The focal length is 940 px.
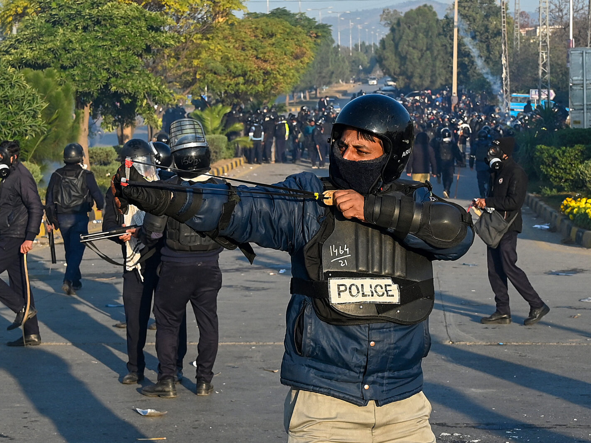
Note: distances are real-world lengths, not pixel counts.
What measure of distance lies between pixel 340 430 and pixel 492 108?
52.2m

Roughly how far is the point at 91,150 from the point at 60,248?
35.7ft

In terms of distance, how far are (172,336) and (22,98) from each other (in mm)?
9086

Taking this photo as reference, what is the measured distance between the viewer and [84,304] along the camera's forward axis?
9406 mm

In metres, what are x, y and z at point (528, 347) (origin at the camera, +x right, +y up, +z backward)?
(1.84, -1.00, -7.39)

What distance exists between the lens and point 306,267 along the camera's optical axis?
307 centimetres

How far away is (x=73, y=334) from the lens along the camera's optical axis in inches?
319

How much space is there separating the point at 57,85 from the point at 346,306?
16.4 metres

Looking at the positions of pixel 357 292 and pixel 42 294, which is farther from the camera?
pixel 42 294

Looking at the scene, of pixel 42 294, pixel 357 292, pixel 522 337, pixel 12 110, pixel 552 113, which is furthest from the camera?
pixel 552 113

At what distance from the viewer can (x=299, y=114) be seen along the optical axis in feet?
114

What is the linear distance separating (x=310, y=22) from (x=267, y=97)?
11859 millimetres

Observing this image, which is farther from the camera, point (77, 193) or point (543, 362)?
point (77, 193)

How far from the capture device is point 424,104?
61221 mm

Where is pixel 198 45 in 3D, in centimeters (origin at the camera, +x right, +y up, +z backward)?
(-302, 549, -2926)

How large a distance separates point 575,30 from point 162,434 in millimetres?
57183

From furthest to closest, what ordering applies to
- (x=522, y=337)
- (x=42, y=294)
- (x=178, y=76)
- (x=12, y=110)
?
(x=178, y=76) → (x=12, y=110) → (x=42, y=294) → (x=522, y=337)

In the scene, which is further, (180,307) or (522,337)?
(522,337)

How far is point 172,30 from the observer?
28.1 meters

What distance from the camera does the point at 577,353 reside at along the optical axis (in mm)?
7152

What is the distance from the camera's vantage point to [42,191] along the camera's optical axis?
15891mm

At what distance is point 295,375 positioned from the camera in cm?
305

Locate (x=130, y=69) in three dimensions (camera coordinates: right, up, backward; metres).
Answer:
(-3.65, 3.36, -20.75)
